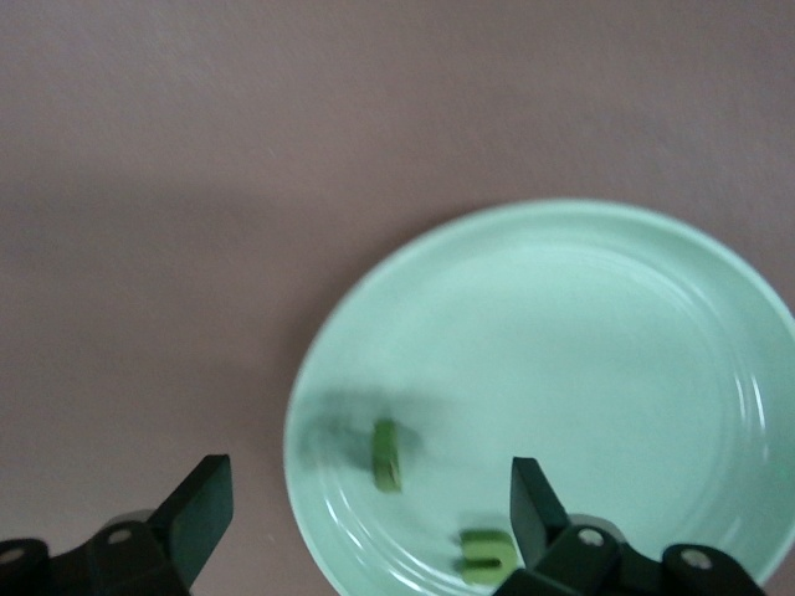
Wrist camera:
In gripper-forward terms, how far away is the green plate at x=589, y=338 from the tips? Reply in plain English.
Along the tool axis, the green plate sits beyond the tool tip by 30 mm.

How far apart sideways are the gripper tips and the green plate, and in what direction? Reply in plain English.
Centering the tool tip on the green plate calls for a sideways translation of 84 mm to the right.

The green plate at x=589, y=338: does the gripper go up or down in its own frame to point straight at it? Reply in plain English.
For pointing at the green plate at x=589, y=338, the required vertical shift in gripper coordinates is up.

